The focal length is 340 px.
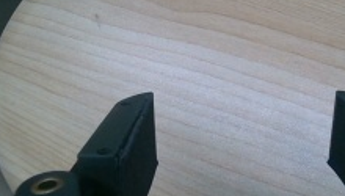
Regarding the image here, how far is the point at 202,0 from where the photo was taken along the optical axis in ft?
0.595

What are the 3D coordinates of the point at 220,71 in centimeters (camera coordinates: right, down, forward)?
(2.2, -1.2, 15.7)

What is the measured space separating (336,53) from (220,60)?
55mm

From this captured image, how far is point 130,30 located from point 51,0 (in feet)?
0.174

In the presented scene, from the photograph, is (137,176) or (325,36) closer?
(137,176)

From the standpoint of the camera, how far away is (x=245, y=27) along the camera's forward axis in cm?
16.8

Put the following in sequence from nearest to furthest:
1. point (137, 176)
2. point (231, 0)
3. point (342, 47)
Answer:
point (137, 176) → point (342, 47) → point (231, 0)

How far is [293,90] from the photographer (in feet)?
0.478

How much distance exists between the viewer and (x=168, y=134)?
5.67 inches

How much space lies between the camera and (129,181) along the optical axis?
76 millimetres

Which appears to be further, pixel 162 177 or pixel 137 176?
pixel 162 177

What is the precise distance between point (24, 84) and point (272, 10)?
0.126 metres

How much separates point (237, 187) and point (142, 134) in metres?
0.059

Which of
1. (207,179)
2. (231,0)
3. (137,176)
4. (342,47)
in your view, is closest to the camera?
(137,176)

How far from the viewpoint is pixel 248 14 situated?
0.564 feet

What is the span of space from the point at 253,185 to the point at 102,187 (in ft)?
0.243

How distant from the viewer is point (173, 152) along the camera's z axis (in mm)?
140

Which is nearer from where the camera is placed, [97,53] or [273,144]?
[273,144]

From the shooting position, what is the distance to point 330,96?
0.465 ft

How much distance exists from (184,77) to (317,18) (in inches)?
2.96

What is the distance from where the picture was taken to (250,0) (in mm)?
177

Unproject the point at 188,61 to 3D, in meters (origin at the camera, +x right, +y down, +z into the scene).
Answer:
(0.008, -0.017, 0.162)

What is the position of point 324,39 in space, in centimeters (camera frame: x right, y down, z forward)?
(7.3, -2.8, 15.7)
